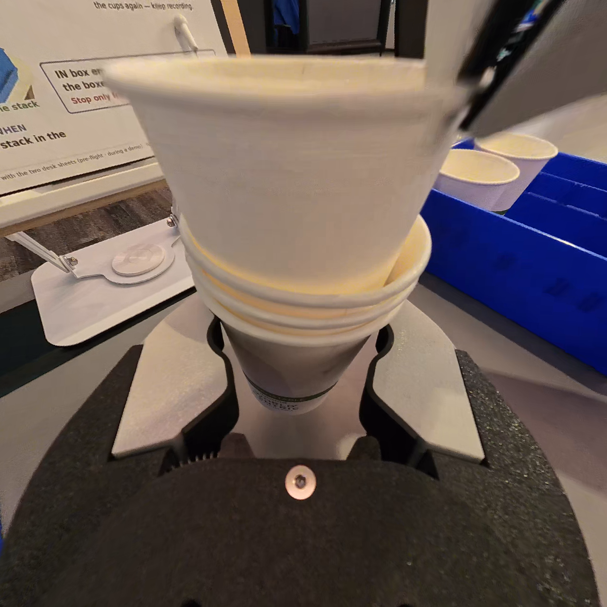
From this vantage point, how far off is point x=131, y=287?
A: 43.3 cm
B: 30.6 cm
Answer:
B: 30.6 cm
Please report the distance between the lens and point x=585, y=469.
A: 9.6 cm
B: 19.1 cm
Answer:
B: 19.1 cm
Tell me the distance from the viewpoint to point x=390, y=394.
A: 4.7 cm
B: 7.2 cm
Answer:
B: 7.2 cm
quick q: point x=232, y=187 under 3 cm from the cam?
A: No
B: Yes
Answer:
A: No
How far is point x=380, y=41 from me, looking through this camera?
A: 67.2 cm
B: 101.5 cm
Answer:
A: 67.2 cm
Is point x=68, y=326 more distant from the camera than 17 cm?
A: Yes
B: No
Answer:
A: Yes
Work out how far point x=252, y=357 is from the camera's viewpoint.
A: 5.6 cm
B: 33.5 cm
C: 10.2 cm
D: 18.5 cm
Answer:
C: 10.2 cm
